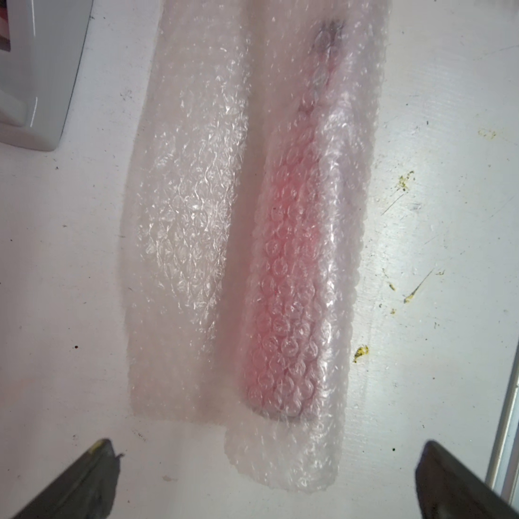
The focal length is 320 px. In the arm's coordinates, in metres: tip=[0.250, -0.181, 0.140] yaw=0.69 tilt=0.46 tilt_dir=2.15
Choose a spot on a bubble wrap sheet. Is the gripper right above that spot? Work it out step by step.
Bubble wrap sheet: at (290, 351)
Where the gripper would land: (254, 376)
Error right in the image: about 0.019 m
Error up in the image: about 0.015 m
Image right, in the arm's axes = (cos(yaw), sin(yaw)) = (cos(0.69), sin(0.69)) = (0.771, 0.637)
Image up, in the arm's axes = (-sin(yaw), cos(yaw)) = (-0.637, 0.771)
Move = error right * image right + error up * image up = 0.019 * (0.771, 0.637) + 0.015 * (-0.637, 0.771) = (0.005, 0.024) m
Target = tip + move = (0.250, -0.181) + (0.005, 0.024) = (0.255, -0.157) m
Length of the move = sqrt(0.005^2 + 0.024^2) = 0.025 m
Lined up (within 0.02 m)? 0.025 >= 0.02, so no
